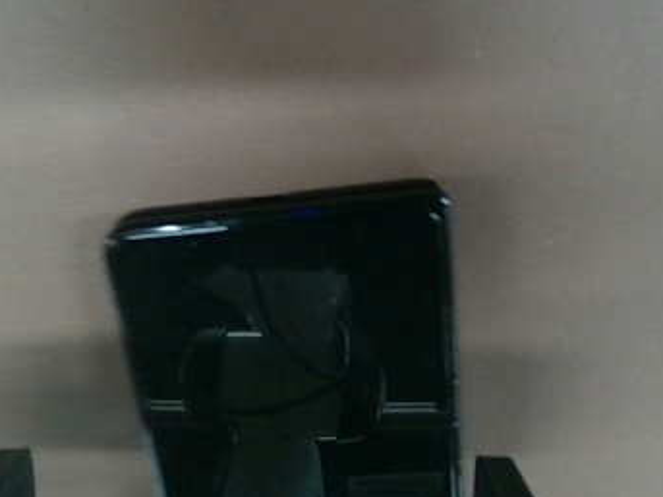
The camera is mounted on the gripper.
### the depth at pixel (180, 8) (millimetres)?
139

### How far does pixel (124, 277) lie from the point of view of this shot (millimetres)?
152

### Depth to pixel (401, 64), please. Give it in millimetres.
145

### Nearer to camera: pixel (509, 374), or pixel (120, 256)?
pixel (120, 256)

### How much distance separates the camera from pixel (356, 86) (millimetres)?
147

